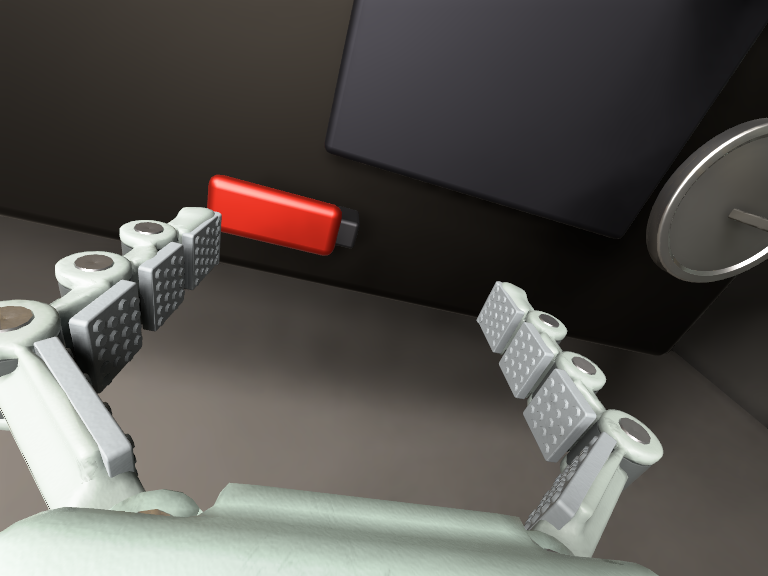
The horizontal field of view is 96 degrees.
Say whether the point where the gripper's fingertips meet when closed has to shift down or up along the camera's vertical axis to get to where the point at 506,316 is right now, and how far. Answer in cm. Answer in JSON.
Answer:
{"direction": "down", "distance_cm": 1.9}

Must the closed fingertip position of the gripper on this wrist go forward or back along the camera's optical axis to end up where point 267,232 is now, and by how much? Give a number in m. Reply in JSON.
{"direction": "forward", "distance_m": 0.071}

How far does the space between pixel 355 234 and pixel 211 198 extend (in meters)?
0.090

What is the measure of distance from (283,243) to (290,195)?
3.1 centimetres

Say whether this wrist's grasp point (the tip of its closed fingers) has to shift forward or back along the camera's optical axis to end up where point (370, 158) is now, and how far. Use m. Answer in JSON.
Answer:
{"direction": "forward", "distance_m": 0.095}

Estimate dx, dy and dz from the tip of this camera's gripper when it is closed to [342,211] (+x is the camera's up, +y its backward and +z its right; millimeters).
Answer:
(46, -92, -20)

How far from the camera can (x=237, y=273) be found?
752mm

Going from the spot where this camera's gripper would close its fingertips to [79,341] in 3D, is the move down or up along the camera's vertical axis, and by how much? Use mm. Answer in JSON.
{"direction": "down", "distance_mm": 19}

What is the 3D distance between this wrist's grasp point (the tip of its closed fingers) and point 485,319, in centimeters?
5.9

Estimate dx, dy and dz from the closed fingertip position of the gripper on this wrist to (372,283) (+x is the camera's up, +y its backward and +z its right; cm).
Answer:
(-0.3, -16.8, -0.1)

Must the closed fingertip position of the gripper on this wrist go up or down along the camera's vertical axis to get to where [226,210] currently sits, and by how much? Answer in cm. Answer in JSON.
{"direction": "up", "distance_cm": 4.0}

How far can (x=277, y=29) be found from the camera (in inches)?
8.58

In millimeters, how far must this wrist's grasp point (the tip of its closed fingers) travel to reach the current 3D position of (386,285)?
171

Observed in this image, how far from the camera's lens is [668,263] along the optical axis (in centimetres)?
18.8

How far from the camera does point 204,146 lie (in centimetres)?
24.8

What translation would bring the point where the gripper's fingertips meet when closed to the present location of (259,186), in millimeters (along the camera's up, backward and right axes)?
(55, -62, -66)

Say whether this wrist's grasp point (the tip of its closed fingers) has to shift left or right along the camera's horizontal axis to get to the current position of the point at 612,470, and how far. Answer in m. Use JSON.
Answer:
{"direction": "right", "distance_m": 0.061}

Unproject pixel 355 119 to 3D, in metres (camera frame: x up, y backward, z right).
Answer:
(0.113, -0.231, -0.019)

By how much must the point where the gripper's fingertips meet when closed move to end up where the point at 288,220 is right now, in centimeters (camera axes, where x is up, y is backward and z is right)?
(3.5, -6.8, -5.1)

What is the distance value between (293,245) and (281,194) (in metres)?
0.033
